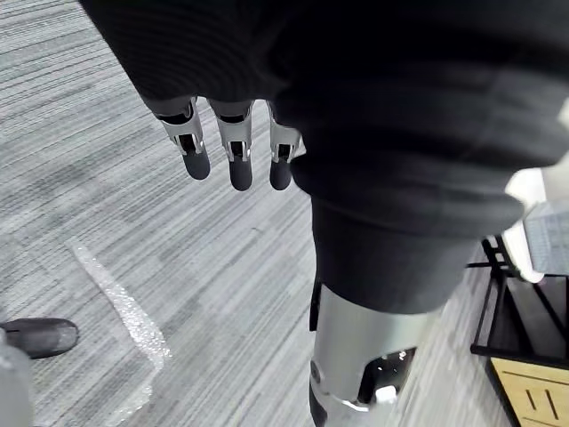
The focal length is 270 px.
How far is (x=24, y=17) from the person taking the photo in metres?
0.547

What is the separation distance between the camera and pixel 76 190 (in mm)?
547

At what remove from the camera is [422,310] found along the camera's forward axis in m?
0.064

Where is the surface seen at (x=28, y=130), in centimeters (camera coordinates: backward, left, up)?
(-52.3, 51.9, 18.3)

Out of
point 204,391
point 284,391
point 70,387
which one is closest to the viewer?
point 70,387

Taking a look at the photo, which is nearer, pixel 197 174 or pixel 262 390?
pixel 197 174

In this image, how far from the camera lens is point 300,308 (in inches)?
32.05

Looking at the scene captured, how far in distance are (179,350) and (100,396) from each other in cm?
15.0

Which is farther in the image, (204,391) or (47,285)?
(204,391)

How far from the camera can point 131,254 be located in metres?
0.579

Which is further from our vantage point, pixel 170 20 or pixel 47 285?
pixel 47 285

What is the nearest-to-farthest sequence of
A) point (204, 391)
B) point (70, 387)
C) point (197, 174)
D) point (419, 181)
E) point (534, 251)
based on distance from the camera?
1. point (419, 181)
2. point (197, 174)
3. point (70, 387)
4. point (204, 391)
5. point (534, 251)

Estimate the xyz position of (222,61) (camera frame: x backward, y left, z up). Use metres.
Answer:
(-0.065, 0.017, 0.039)

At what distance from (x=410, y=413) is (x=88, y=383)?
1168 millimetres

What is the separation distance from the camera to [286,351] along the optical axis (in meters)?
0.760

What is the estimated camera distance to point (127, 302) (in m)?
0.560

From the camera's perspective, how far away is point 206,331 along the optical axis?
2.093 ft

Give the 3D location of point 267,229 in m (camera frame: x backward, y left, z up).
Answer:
(-0.784, 0.073, -0.017)

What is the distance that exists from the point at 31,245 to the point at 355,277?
65.3 cm

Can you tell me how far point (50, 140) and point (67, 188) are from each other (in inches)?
4.06

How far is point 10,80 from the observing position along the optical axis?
1.708 feet

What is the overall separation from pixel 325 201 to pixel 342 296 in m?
0.028

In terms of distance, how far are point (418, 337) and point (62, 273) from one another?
2.120ft
